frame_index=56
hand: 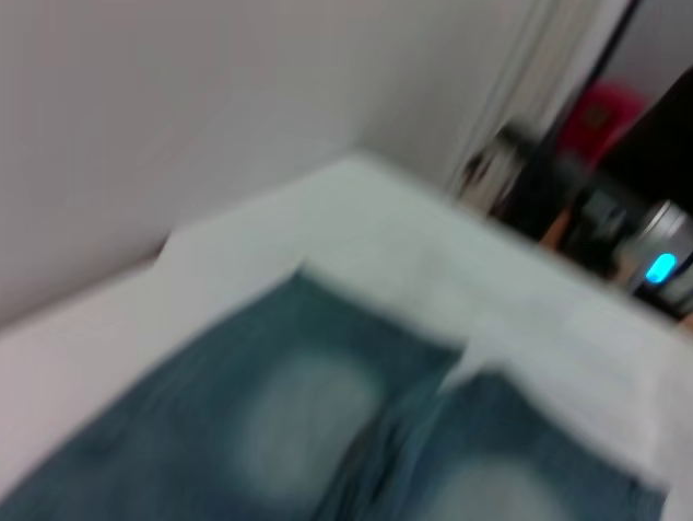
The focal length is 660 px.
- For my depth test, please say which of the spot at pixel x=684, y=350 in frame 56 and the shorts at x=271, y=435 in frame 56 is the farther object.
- the spot at pixel x=684, y=350 in frame 56
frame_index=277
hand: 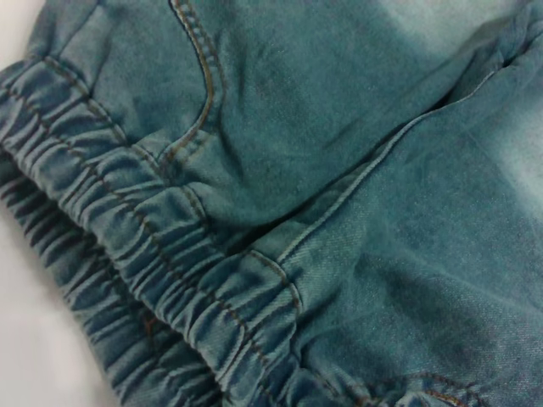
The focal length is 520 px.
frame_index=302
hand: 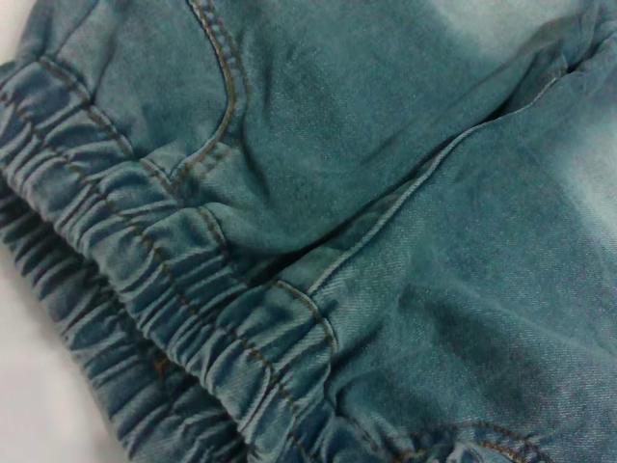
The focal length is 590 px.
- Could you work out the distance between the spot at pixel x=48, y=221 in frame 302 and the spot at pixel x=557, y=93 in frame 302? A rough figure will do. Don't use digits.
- twenty-five centimetres
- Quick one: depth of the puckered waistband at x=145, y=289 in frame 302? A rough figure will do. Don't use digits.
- eighteen centimetres
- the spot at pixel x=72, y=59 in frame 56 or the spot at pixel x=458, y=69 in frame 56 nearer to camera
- the spot at pixel x=72, y=59 in frame 56
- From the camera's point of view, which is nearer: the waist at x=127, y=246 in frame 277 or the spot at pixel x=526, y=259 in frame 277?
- the waist at x=127, y=246 in frame 277
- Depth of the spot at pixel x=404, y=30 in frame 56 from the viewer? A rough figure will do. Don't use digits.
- eighty-two centimetres
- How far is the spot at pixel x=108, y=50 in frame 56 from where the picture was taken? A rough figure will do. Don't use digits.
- forty-four centimetres
